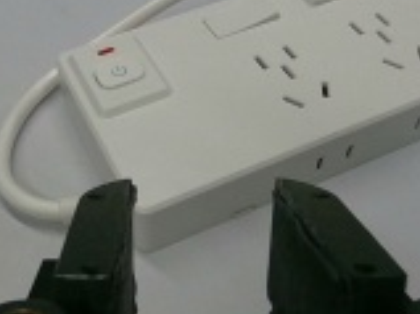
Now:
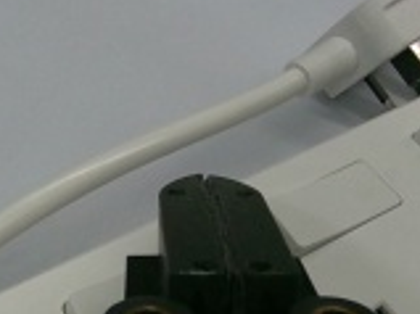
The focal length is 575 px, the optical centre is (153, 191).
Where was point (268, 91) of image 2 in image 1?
out of view
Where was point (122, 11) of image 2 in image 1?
out of view
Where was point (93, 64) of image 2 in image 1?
out of view
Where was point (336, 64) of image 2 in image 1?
out of view
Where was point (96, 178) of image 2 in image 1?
out of view
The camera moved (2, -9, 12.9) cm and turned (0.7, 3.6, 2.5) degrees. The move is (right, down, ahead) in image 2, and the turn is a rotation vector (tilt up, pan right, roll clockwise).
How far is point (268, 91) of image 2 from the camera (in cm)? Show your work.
Same point in image 1: out of view, so can't triangulate
Depth ≈ 14.5 cm
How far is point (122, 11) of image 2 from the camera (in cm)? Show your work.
Same point in image 1: out of view, so can't triangulate
Depth ≈ 20.7 cm
